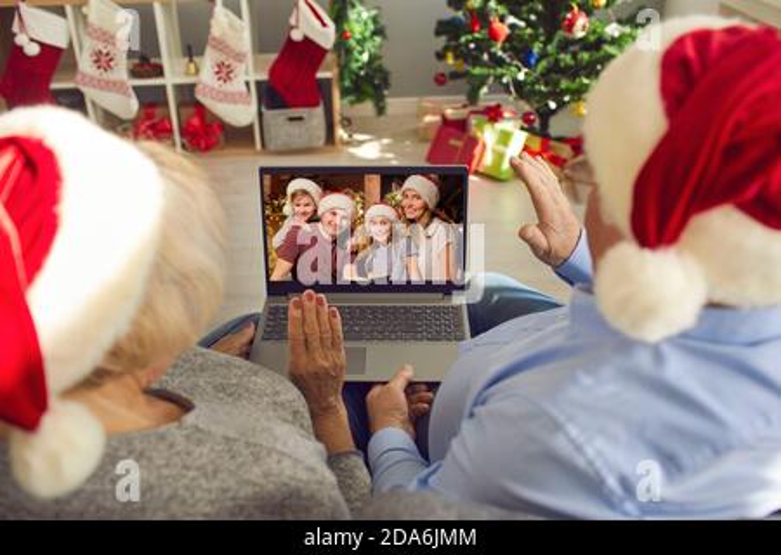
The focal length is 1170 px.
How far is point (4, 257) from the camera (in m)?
1.130
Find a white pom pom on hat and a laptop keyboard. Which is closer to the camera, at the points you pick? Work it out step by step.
White pom pom on hat: at (649, 290), depth ≈ 116.6 cm
Laptop keyboard: at (382, 323), depth ≈ 188.6 cm
Comparison: 116.6 < 188.6
Closer to the camera: white pom pom on hat
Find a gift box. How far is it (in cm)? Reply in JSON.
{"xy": [498, 144], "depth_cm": 345.5}
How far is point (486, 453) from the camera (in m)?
1.296
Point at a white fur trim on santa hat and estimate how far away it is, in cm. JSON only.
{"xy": [632, 113], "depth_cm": 119.8}
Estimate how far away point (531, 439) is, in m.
1.253
